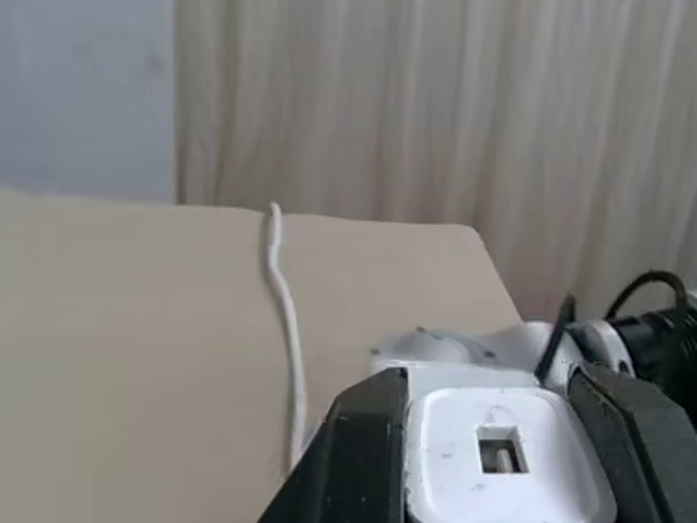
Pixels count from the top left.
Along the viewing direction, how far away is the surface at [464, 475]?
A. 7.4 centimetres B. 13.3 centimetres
A.
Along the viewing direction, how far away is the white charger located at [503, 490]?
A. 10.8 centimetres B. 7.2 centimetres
B.
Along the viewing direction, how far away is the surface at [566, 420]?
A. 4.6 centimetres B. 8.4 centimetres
B.
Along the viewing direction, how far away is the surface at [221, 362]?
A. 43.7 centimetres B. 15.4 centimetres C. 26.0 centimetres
A.
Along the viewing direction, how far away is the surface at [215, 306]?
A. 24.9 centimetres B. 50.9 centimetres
B.
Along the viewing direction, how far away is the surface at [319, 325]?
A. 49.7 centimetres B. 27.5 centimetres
A.
